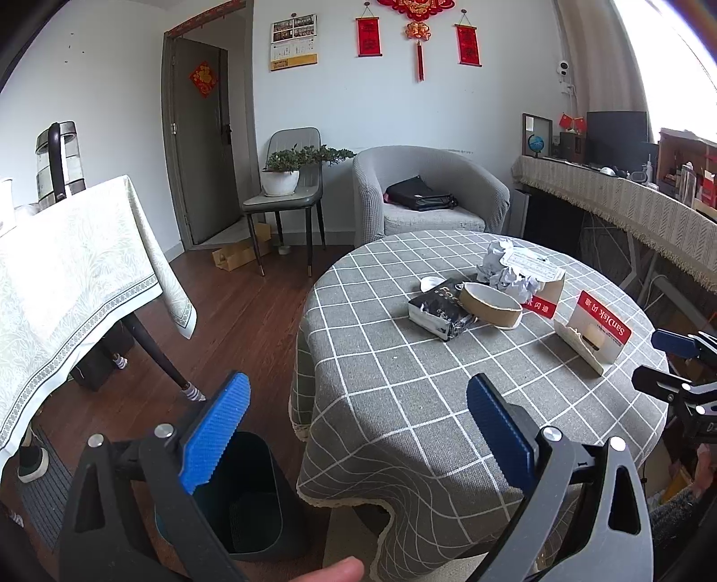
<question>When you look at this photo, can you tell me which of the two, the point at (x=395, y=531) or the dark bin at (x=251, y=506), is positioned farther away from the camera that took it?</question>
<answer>dark bin at (x=251, y=506)</answer>
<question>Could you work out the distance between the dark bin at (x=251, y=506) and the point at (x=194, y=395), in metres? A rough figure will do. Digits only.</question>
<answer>0.41</answer>
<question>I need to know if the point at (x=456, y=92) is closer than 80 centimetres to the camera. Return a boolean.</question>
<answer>False</answer>
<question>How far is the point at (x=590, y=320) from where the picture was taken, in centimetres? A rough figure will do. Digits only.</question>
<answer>21</answer>
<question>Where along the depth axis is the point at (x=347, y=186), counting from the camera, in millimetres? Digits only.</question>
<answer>1655</answer>
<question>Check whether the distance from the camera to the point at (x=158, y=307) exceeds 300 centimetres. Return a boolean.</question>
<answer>False</answer>
